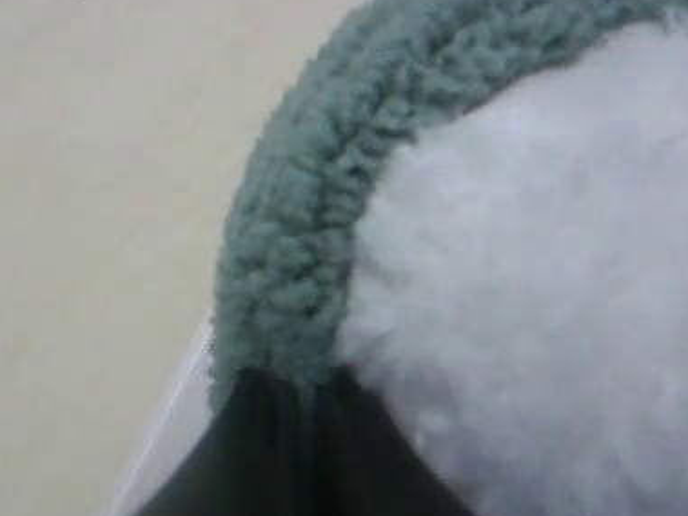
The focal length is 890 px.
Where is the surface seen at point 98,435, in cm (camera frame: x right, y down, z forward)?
(-8.1, 5.8, 29.4)

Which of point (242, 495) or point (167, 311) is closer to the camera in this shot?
point (242, 495)

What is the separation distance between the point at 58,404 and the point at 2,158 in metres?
0.117

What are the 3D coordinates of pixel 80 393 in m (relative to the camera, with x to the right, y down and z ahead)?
(-0.089, 0.046, 0.302)

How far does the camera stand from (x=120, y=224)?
33.6 centimetres

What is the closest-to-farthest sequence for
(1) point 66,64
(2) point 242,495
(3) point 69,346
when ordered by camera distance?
(2) point 242,495 → (3) point 69,346 → (1) point 66,64

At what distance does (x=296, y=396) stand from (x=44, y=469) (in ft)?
0.693

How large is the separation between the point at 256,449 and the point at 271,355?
0.026m

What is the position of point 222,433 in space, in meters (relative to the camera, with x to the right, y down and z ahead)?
(-0.013, 0.019, 0.097)

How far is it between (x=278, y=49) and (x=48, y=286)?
13.2cm

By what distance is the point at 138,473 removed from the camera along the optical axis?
28.4cm

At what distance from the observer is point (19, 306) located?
32.5 cm

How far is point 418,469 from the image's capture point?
0.296ft

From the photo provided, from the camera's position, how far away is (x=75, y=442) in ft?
0.963

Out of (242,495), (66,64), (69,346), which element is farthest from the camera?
(66,64)

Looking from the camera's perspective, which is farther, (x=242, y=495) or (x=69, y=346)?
(x=69, y=346)

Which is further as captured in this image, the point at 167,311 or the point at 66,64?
the point at 66,64

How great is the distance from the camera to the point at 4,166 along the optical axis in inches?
14.21

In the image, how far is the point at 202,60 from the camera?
1.218 ft

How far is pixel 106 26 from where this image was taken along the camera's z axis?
392mm

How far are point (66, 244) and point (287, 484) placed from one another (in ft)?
0.875

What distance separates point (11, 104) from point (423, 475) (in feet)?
1.107

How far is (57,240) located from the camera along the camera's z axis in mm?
337
